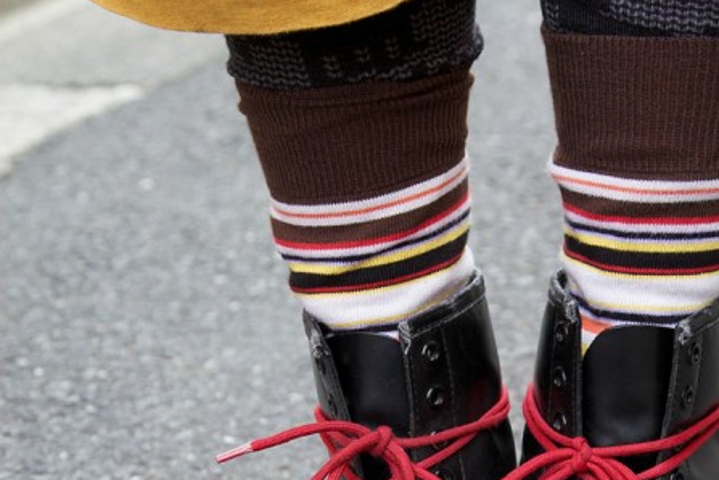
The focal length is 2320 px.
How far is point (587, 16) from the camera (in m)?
0.924
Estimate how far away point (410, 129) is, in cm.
94.5
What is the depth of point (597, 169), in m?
0.942
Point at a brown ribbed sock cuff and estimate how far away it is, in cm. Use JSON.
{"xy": [663, 103], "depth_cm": 92.3}
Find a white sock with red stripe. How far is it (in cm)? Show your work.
Pixel: (657, 166)
Edges: (628, 324), (682, 37)
Size in pixels = √((682 − 628)² + (324 − 37)²) = 292 px
Actual size ≈ 11.8 cm
Depth = focal length × actual size / size in pixels = 2320 × 11.8 / 292 = 93.8 cm
